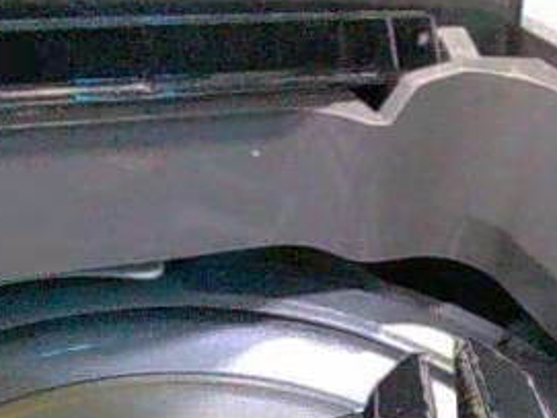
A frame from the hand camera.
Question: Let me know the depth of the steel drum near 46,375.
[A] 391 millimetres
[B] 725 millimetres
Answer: [A]

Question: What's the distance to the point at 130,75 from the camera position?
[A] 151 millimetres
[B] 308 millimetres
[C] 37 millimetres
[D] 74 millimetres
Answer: [B]

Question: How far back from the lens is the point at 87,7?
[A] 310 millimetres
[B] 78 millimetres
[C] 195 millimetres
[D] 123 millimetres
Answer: [A]

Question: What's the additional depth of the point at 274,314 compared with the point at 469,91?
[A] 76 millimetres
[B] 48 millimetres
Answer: [A]

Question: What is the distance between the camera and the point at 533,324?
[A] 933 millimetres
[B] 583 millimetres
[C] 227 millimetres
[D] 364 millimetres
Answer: [D]

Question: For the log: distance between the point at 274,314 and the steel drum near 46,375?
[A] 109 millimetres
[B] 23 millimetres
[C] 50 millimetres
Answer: [A]

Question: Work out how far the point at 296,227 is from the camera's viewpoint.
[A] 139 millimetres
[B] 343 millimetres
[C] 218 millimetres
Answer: [B]

